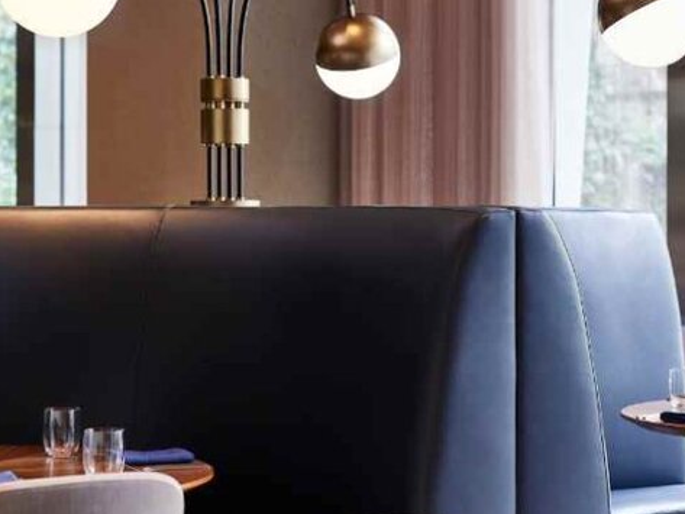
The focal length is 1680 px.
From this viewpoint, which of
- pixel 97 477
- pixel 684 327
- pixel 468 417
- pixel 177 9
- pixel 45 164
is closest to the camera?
pixel 97 477

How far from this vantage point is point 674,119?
18.8 feet

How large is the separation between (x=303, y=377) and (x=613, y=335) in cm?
125

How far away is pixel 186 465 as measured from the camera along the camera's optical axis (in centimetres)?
362

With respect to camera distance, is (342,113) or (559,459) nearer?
(559,459)

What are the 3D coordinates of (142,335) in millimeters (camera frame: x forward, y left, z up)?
(4437, 521, -204)

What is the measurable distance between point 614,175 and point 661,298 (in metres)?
1.19

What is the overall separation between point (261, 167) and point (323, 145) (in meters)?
0.31

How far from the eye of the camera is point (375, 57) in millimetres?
4799

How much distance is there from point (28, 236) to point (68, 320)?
0.27 metres

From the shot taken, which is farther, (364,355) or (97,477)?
(364,355)

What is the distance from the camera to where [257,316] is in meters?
4.18

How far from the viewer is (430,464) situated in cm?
368

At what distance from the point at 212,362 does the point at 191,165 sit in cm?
272

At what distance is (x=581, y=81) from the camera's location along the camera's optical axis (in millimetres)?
6085

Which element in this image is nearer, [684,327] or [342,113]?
[684,327]

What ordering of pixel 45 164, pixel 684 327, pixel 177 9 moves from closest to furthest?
pixel 684 327
pixel 177 9
pixel 45 164

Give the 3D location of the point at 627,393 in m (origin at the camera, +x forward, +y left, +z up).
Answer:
(4.94, -0.84, -0.40)

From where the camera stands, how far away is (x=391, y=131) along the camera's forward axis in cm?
661

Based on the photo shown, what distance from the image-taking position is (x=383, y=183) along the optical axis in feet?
21.9

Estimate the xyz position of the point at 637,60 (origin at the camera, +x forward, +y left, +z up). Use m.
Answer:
(3.94, -0.70, 0.47)

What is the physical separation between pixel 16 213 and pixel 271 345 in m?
0.96

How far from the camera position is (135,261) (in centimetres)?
450
